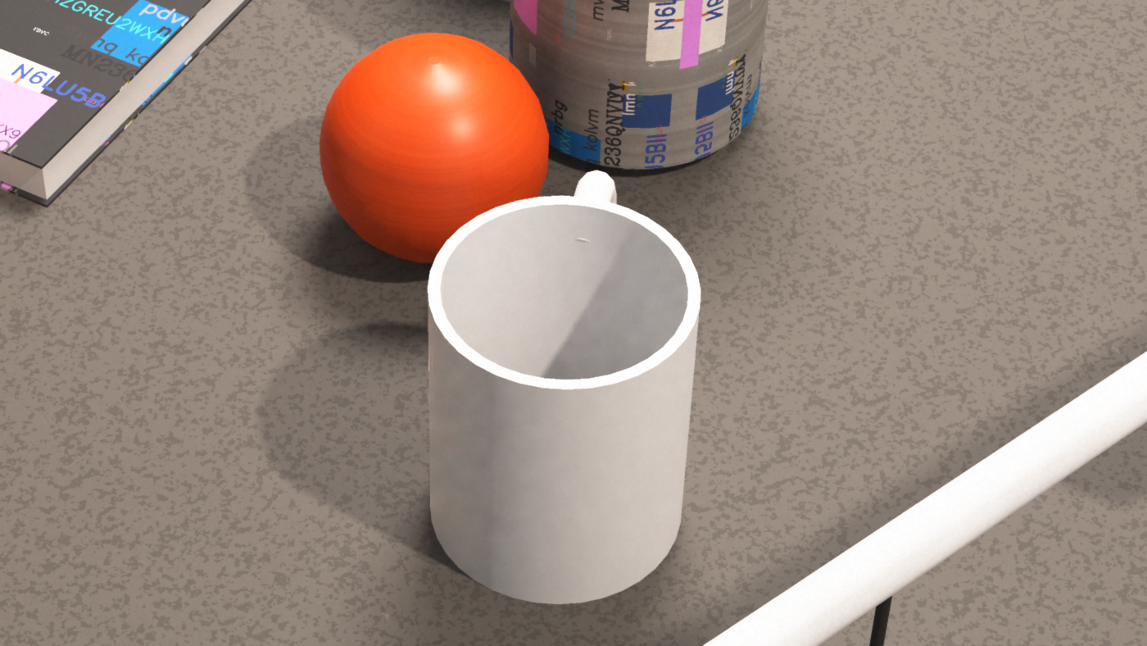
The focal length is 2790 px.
distance from camera to point x=442, y=399: 27.9 inches
point x=668, y=355 depth estimate: 27.1 inches
point x=416, y=377 range from camera: 31.3 inches
depth reading for point x=148, y=35: 34.2 inches
the mug located at x=560, y=448 camera depth: 27.3 inches
the ball located at x=430, y=142 z distance from camera: 30.7 inches
point x=894, y=434 camera range: 30.9 inches
